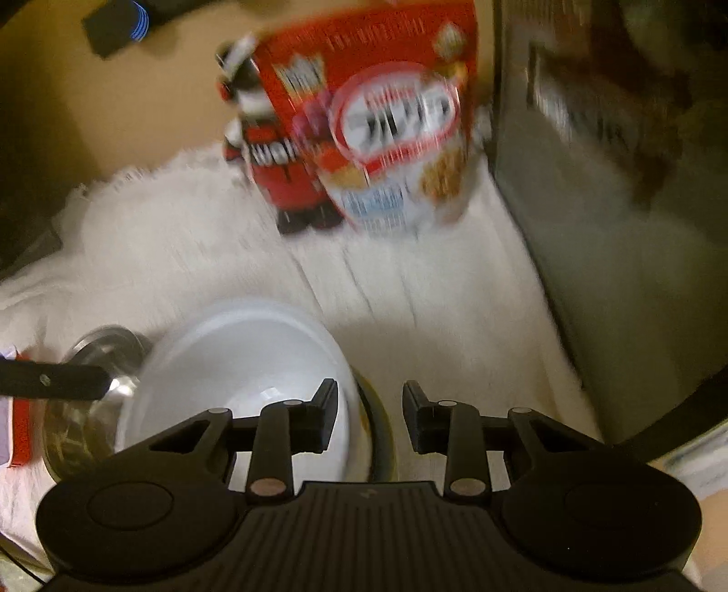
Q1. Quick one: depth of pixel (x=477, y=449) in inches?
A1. around 2.8 inches

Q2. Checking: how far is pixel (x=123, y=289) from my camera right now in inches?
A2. around 15.6 inches

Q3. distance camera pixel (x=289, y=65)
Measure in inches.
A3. around 9.2 inches

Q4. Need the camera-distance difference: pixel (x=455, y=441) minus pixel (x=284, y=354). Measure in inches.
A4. around -4.0 inches

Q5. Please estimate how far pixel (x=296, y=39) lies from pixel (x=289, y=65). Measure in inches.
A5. around 1.0 inches

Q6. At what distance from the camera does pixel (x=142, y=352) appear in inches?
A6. around 11.2 inches

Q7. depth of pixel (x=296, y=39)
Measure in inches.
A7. around 8.5 inches

